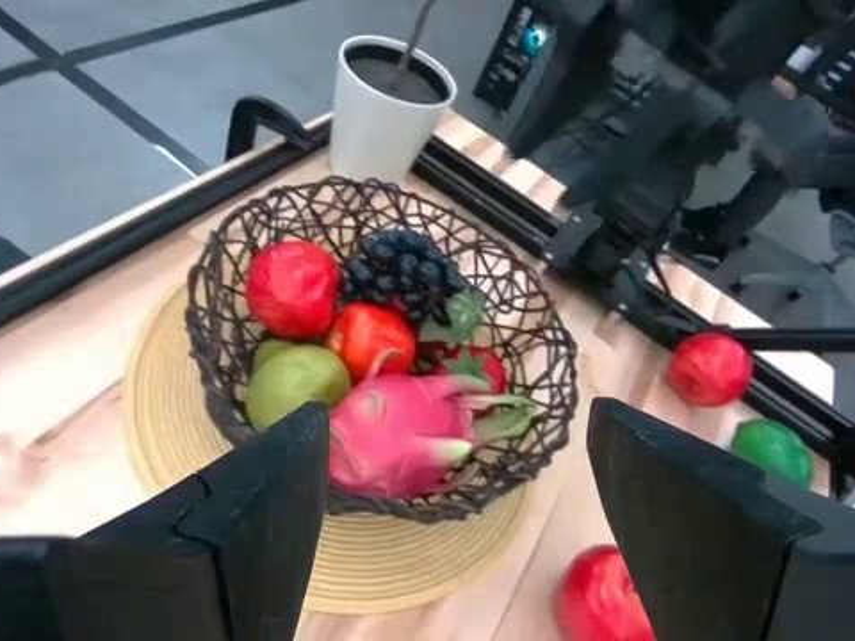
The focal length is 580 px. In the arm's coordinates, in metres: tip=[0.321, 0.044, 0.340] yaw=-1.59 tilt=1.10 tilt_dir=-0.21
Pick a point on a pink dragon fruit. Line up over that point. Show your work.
Pink dragon fruit: pixel (401, 433)
Going straight down, the gripper lands: below the image
Gap right in the image: about 0.069 m
Gap up in the image: about 0.141 m
Image right, in the arm's axes = (cos(yaw), sin(yaw)) = (cos(-1.59), sin(-1.59)) = (-0.019, -1.000)
Image up, in the arm's axes = (-sin(yaw), cos(yaw)) = (1.000, -0.019)
Move = gap right * image right + gap up * image up = 0.069 * (-0.019, -1.000) + 0.141 * (1.000, -0.019) = (0.140, -0.072) m
Goal = tip + move = (0.321, 0.044) + (0.140, -0.072) = (0.461, -0.028) m
Length of the move = sqrt(0.140^2 + (-0.072)^2) = 0.157 m
Lined up before the move (within 0.02 m)? 0.157 >= 0.02, so no
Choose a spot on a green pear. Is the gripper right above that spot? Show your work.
Green pear: pixel (296, 378)
Going straight down, the gripper lands: below the image
Gap right in the image: about -0.001 m
Gap up in the image: about 0.190 m
Image right, in the arm's axes = (cos(yaw), sin(yaw)) = (cos(-1.59), sin(-1.59)) = (-0.019, -1.000)
Image up, in the arm's axes = (-sin(yaw), cos(yaw)) = (1.000, -0.019)
Move = gap right * image right + gap up * image up = -0.001 * (-0.019, -1.000) + 0.190 * (1.000, -0.019) = (0.190, -0.003) m
Goal = tip + move = (0.321, 0.044) + (0.190, -0.003) = (0.511, 0.041) m
Length of the move = sqrt(0.190^2 + (-0.003)^2) = 0.190 m
Lined up (within 0.02 m)? 0.190 >= 0.02, so no
